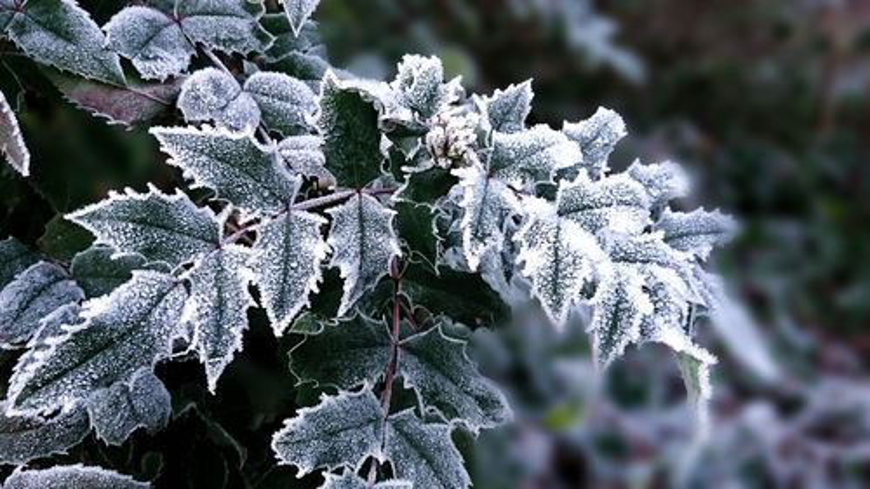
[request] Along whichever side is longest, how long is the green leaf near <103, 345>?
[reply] My estimate is 0.068 m.
